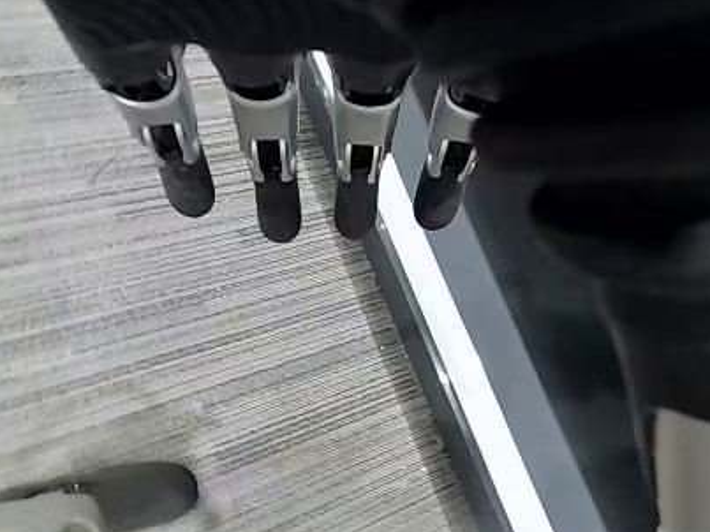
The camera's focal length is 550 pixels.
What distance separates the spot at x=321, y=414 from the spot at x=43, y=337? [inches] Number only.
11.2

More than 10 in between the camera and the spot at x=136, y=365?
Yes.

Find the depth of the spot at x=527, y=289. [inches] Number only.
22.5

Distance of the spot at x=53, y=194 from the lens? [inches] Number only.
22.1

Camera distance of the spot at x=288, y=305? [inches] Number only.
24.0

Depth reading at the spot at x=43, y=337? [inches] Number only.
20.2

Report the point-to-point distance between the spot at x=136, y=365 and the spot at x=53, y=194. [inches] Number only.
7.6

